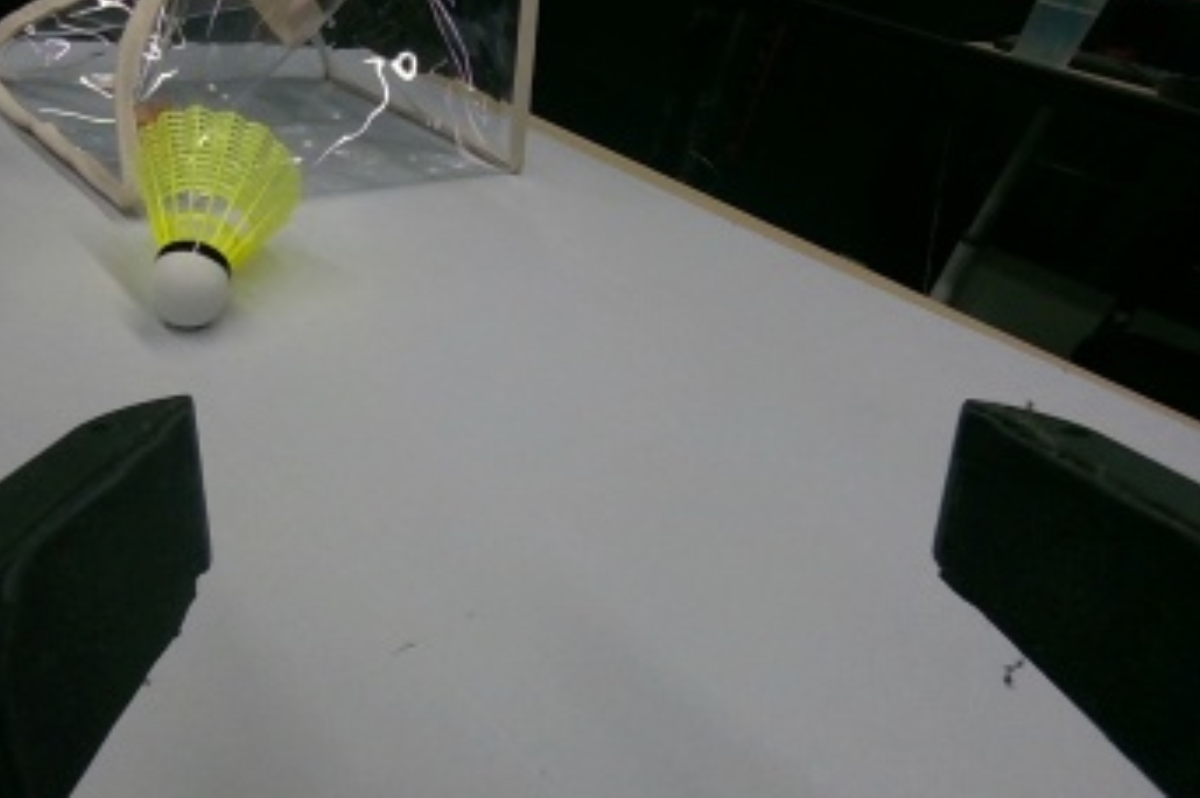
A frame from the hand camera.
- Would you mind estimating how wide the yellow shuttlecock is? Report lengths in inches.
- 2.0 in
- What's the camera's distance to the yellow shuttlecock? Report lengths in inches.
- 11.3 in
